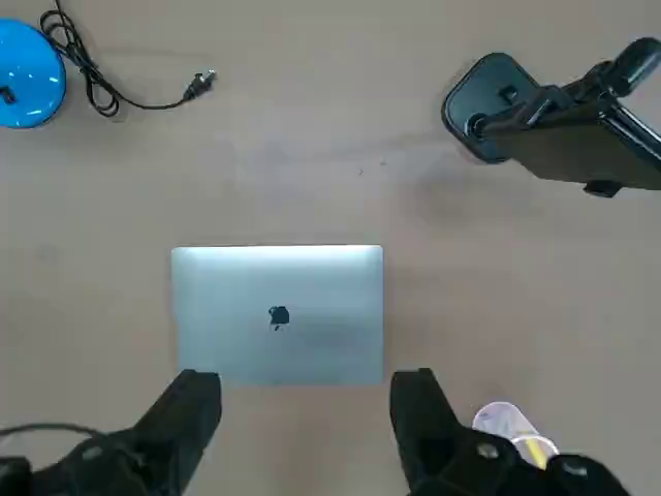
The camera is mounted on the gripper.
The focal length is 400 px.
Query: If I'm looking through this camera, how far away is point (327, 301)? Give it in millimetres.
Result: 586 mm
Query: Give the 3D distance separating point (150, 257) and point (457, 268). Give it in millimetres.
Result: 452 mm
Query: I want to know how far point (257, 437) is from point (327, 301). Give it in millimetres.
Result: 247 mm
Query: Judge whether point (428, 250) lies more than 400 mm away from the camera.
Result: Yes
